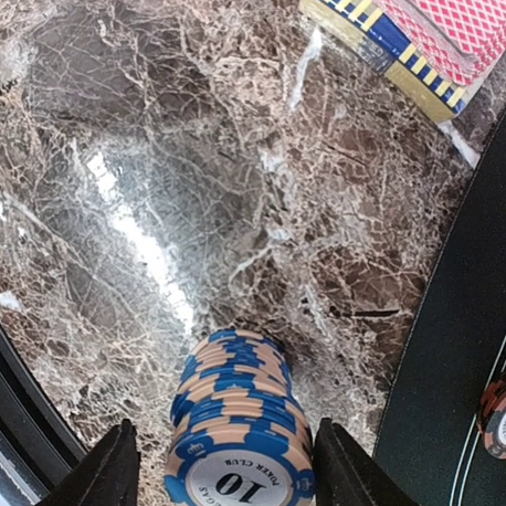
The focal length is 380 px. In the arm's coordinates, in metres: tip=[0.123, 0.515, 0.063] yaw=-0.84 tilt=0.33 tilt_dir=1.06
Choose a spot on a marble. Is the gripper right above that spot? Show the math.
Marble: at (165, 165)
Spot straight below the gripper: (226, 443)
Gap right in the image ~ -0.027 m
Gap up in the image ~ 0.076 m
Image right, in the arm's axes = (cos(yaw), sin(yaw)) = (cos(-0.84), sin(-0.84)) = (0.667, -0.745)
Image up, in the arm's axes = (-sin(yaw), cos(yaw)) = (0.745, 0.667)
Move = gap right * image right + gap up * image up = -0.027 * (0.667, -0.745) + 0.076 * (0.745, 0.667) = (0.039, 0.071) m
Goal = tip + move = (0.123, 0.515) + (0.039, 0.071) = (0.162, 0.586) m
Distance to move = sqrt(0.039**2 + 0.071**2) = 0.081 m
Lined up (within 0.02 m)? 0.081 >= 0.02, so no
